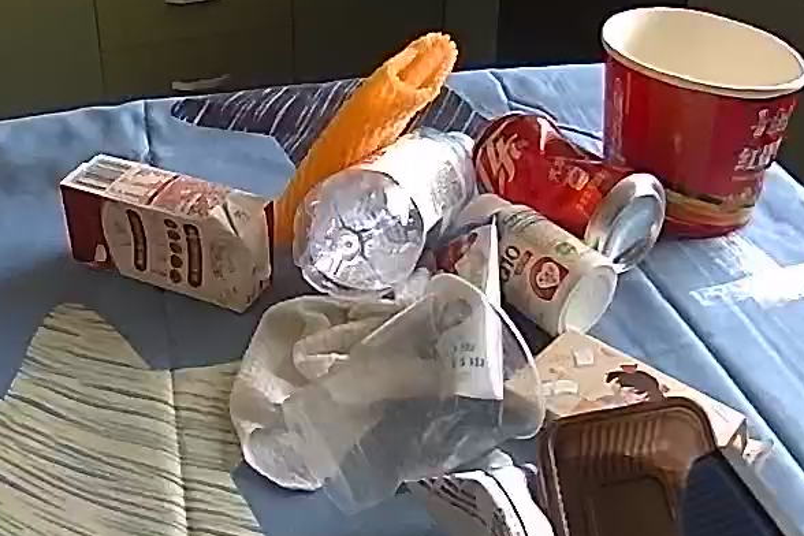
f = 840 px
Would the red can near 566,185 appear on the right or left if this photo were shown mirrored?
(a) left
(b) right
a
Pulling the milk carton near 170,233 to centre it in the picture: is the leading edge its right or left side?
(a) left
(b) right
b
